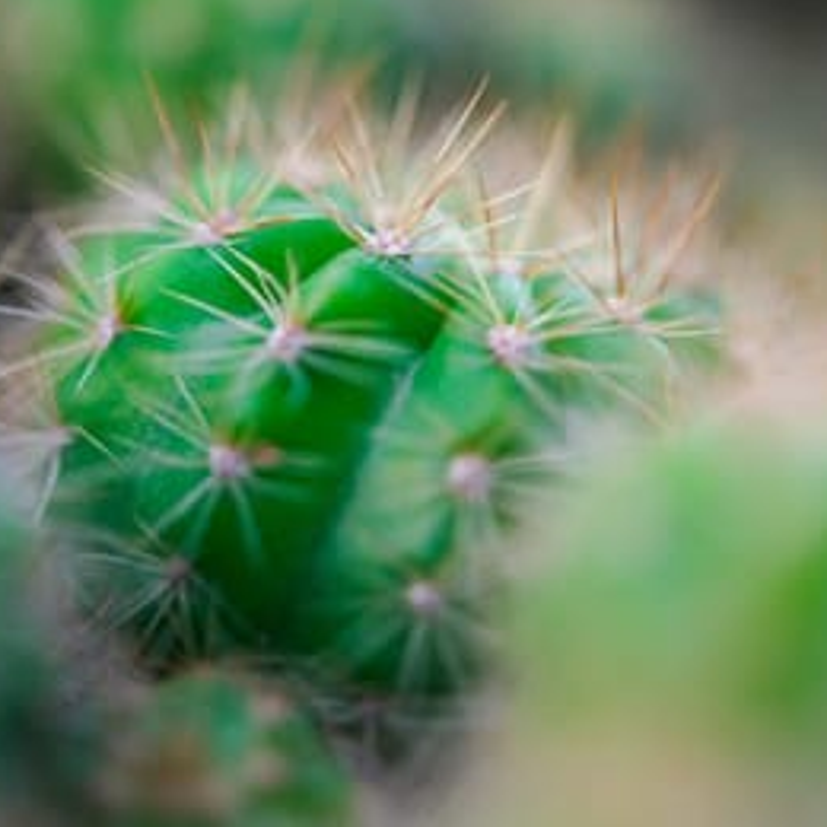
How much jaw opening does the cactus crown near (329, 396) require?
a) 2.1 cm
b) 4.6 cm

b

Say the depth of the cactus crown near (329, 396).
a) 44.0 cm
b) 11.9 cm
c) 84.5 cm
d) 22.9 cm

d

